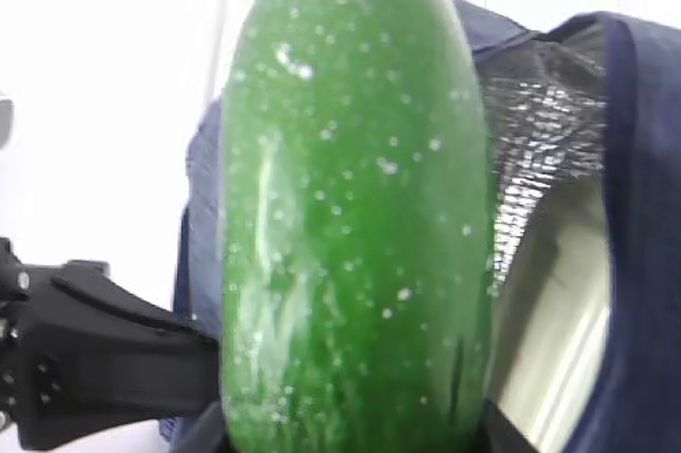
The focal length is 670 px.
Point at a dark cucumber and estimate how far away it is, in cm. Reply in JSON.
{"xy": [360, 195], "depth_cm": 7.7}
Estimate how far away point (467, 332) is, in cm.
8.7
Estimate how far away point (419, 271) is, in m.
0.08
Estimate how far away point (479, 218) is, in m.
0.09
